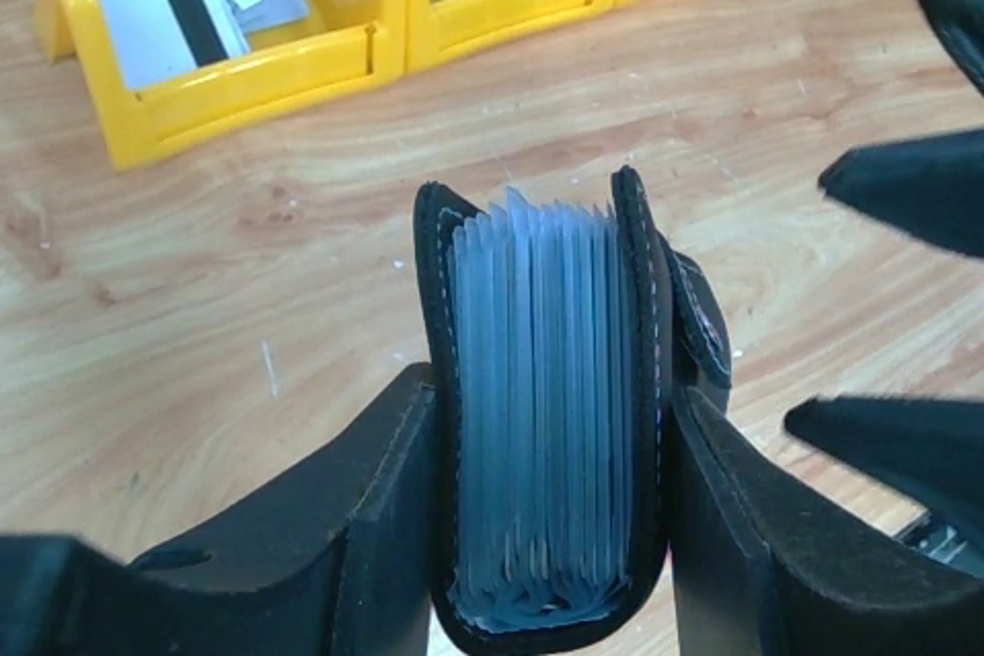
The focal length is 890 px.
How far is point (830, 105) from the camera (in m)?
0.552
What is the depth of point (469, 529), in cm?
12.5
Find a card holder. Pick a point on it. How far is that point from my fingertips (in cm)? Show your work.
Where the fingertips would meet: at (566, 395), depth ≈ 14.9 cm
Card holder: at (570, 311), depth ≈ 12.7 cm
Forward = object depth − fingertip depth = 12.7 − 14.9 = -2.2 cm
Right of the fingertips ≈ 0.1 cm
Down from the fingertips ≈ -1.5 cm
Straight-line distance = √(forward² + right² + down²) = √((-2.2)² + 0.1² + (-1.5)²) = 2.7 cm
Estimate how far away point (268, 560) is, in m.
0.074
